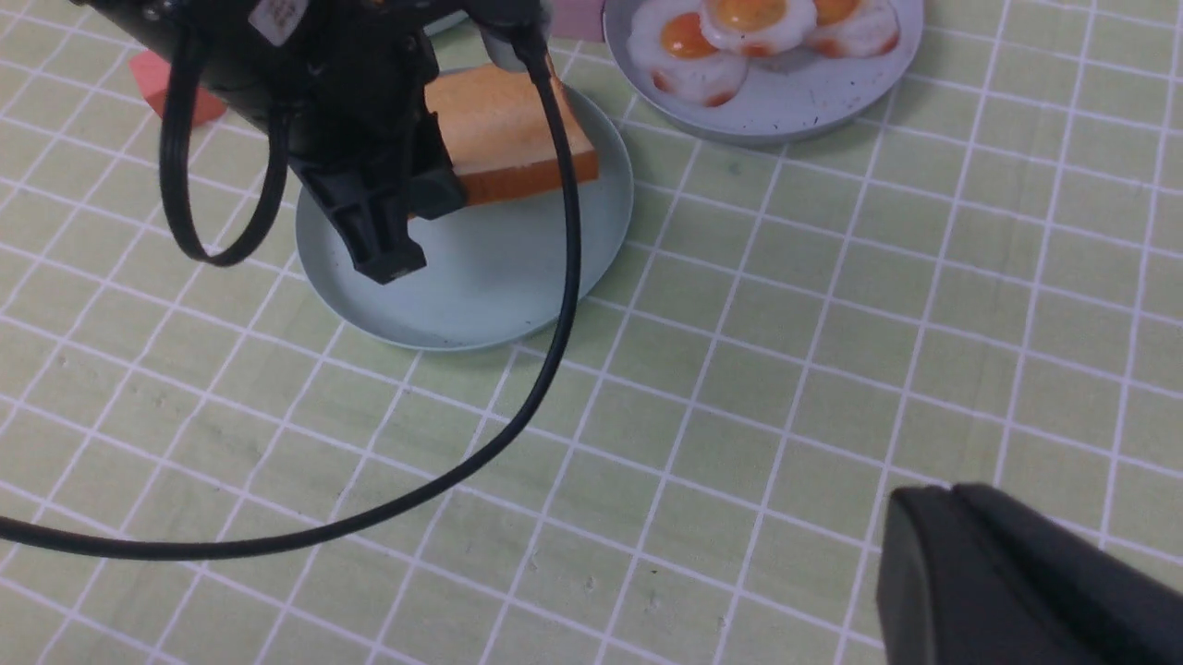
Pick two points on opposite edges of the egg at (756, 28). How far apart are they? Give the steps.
True size ≈ 6.7 cm
Edges: (702, 28), (814, 28)
Size in the image = 814 - 702 = 112 px
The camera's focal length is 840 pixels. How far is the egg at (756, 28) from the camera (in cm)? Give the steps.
Distance from the camera = focal length · true size / size in the image = 840 · 6.7 / 112 = 50.2 cm
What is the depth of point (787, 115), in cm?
49.7
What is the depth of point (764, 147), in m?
0.492
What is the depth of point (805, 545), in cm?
38.9
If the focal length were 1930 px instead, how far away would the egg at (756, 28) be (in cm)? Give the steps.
Distance from the camera = focal length · true size / size in the image = 1930 · 6.7 / 112 = 115.5 cm
